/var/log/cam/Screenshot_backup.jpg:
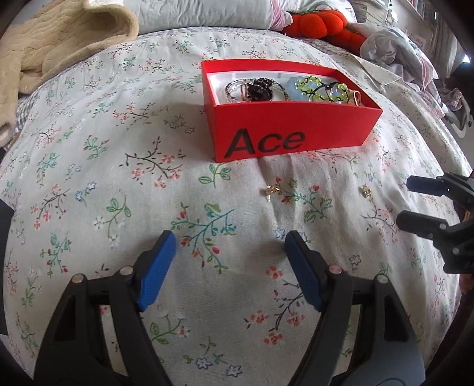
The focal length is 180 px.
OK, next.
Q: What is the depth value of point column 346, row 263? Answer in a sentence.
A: In this image, the depth of point column 346, row 263 is roughly 10.3 cm.
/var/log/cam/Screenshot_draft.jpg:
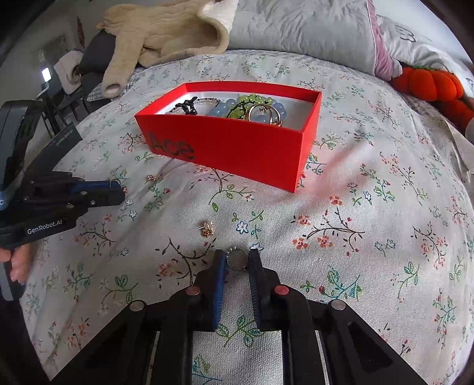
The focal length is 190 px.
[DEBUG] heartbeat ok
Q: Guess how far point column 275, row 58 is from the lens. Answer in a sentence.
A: Seen from the camera, point column 275, row 58 lies at a depth of 36.5 cm.
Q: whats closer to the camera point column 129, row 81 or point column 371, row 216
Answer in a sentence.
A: Between point column 129, row 81 and point column 371, row 216, the lens is nearest to point column 371, row 216.
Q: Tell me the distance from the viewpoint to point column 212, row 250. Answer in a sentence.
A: The estimated depth of point column 212, row 250 from the camera is 12.1 cm.
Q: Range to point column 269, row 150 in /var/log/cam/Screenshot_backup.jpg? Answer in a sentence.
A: Point column 269, row 150 in /var/log/cam/Screenshot_backup.jpg sits 15.3 cm from the camera.
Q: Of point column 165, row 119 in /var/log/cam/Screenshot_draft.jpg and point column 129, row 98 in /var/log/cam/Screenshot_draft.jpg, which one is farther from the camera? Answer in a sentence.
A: In terms of distance to the camera, between point column 129, row 98 in /var/log/cam/Screenshot_draft.jpg and point column 165, row 119 in /var/log/cam/Screenshot_draft.jpg the larger belongs to point column 129, row 98 in /var/log/cam/Screenshot_draft.jpg.
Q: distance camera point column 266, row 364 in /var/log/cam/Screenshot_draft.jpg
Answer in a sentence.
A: Measured from the camera, point column 266, row 364 in /var/log/cam/Screenshot_draft.jpg is 6.7 cm away.
